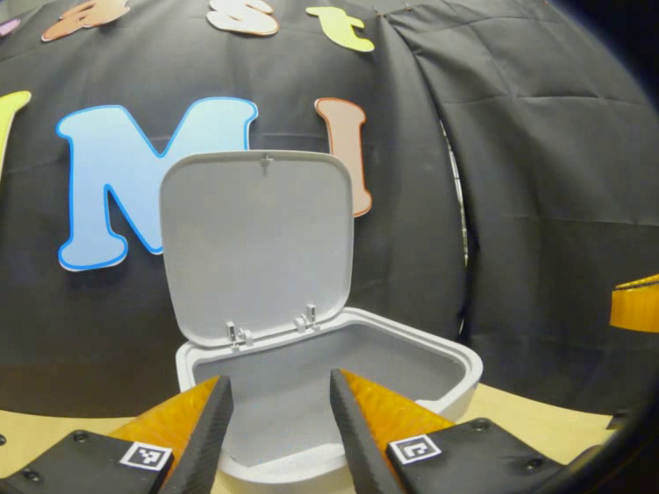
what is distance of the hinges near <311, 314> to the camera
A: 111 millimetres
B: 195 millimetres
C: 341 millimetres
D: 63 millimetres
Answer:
C: 341 millimetres
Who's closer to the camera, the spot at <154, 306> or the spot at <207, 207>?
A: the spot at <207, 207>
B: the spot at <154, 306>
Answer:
A: the spot at <207, 207>
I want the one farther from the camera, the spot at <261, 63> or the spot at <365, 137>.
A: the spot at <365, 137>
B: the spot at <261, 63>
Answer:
A: the spot at <365, 137>
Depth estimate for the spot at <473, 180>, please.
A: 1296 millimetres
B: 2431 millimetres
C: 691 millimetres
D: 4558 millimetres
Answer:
C: 691 millimetres
